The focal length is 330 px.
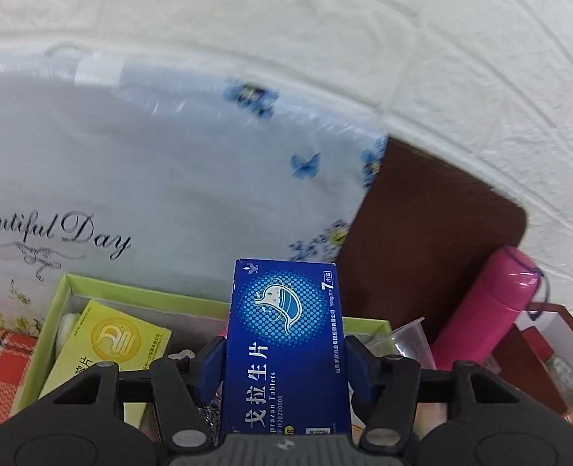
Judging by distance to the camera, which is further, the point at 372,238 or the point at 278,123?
the point at 372,238

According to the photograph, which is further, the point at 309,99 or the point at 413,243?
the point at 413,243

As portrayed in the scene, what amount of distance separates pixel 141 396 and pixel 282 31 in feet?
0.664

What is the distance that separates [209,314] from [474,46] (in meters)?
0.297

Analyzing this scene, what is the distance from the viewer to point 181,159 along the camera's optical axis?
190mm

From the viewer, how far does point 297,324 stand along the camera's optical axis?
5.64 inches

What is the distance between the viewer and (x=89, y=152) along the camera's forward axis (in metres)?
0.173

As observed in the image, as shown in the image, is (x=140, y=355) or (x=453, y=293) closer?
(x=140, y=355)

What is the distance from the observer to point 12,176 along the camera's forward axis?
0.164m

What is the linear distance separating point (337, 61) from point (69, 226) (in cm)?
21.4

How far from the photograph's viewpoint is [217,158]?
0.194 metres

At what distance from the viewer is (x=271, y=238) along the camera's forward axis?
233 millimetres

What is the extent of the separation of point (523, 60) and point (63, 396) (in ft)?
1.164

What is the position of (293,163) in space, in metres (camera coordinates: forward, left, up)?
(0.205, -0.004, 0.044)

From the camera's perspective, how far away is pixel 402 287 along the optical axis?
0.949 ft

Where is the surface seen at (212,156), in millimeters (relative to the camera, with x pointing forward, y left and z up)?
(192, 44, 47)

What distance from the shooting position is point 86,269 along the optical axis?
217mm
